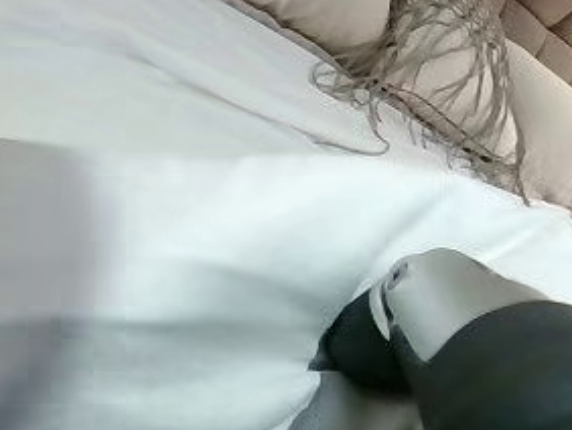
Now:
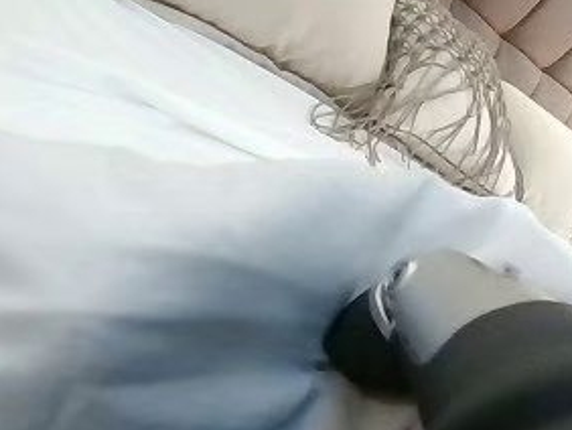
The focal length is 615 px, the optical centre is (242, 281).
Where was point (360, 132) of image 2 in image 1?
[361, 92]
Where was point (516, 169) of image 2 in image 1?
[517, 129]
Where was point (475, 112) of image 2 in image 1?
[478, 71]
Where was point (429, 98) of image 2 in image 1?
[431, 57]
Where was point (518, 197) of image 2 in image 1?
[518, 160]
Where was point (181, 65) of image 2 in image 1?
[182, 23]
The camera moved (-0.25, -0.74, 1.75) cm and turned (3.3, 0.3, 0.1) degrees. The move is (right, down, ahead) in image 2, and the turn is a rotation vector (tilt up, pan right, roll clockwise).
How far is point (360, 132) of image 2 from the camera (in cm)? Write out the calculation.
In image 1: (361, 92)
Lens distortion: small
With the camera's turn undone = (361, 92) rotated by (-3.3, -0.3, -0.1) degrees = (356, 130)
Shift in x = 356 - 360 = -4 px, too small to triangulate
Estimated depth ≈ 91.1 cm
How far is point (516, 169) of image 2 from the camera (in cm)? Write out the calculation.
In image 1: (517, 129)
Lens distortion: small
With the camera's turn undone = (517, 129) rotated by (-3.3, -0.3, -0.1) degrees = (510, 166)
Shift in x = 510 - 516 = -6 px, too small to triangulate
Estimated depth ≈ 110.9 cm
